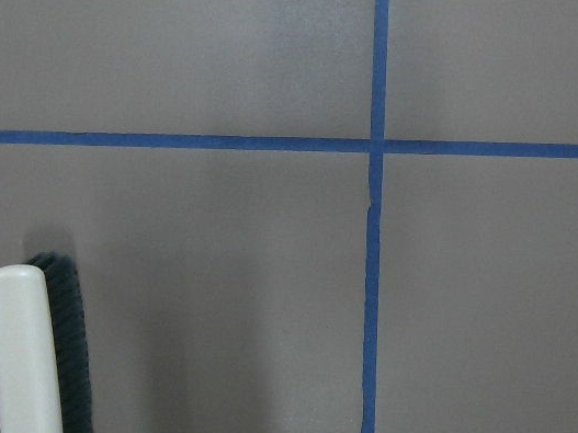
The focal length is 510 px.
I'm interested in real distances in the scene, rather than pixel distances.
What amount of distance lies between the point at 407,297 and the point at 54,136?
28.8 cm

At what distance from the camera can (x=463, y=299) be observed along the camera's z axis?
1.194 feet

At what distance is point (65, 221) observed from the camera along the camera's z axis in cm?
38.0

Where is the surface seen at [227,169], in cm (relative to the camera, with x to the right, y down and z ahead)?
(-4.5, -3.5, 37.5)

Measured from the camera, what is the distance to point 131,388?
37.5 cm

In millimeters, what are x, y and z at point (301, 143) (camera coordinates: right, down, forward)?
(9, -54, 373)

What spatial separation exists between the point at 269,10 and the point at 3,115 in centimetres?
21.5

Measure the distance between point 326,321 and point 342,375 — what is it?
41 mm

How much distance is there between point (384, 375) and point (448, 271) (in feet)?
0.29

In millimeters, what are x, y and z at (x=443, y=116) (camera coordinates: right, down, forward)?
(112, -72, 368)

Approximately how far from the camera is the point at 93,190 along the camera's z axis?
1.247 feet

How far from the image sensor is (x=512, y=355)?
0.36 m

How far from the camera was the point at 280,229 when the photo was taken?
37.2 centimetres

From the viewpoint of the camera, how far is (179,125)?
37.8cm

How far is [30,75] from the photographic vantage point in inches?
15.16

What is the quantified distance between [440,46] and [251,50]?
138 mm

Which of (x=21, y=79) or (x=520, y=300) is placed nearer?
(x=520, y=300)

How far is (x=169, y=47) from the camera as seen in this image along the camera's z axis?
380 millimetres

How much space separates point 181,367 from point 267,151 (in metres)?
0.17

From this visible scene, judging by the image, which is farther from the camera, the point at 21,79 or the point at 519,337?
the point at 21,79
